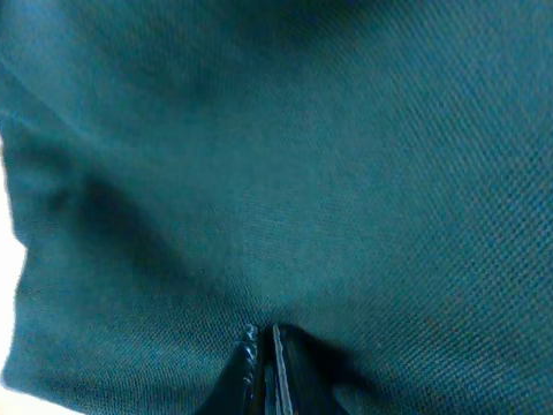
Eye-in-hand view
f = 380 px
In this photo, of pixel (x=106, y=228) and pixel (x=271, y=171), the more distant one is pixel (x=106, y=228).
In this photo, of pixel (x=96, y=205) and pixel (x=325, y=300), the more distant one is pixel (x=96, y=205).
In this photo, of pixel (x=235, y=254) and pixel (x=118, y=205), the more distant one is pixel (x=118, y=205).
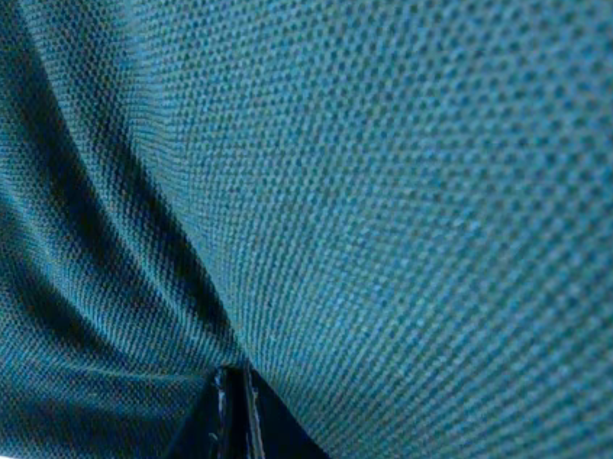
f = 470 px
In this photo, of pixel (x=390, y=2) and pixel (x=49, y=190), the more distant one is pixel (x=49, y=190).
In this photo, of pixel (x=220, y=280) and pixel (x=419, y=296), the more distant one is pixel (x=220, y=280).
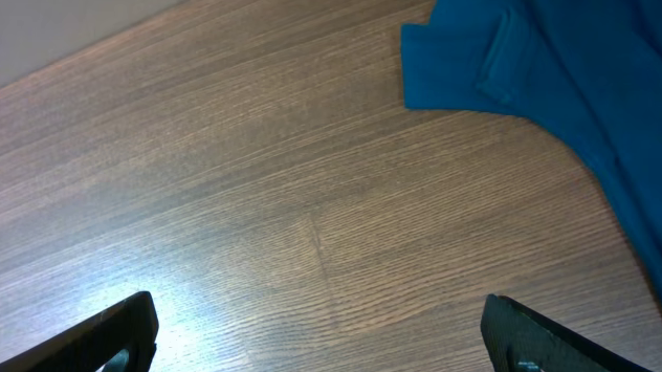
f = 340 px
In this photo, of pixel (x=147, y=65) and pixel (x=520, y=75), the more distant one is pixel (x=147, y=65).
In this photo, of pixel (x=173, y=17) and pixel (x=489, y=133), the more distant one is pixel (x=173, y=17).
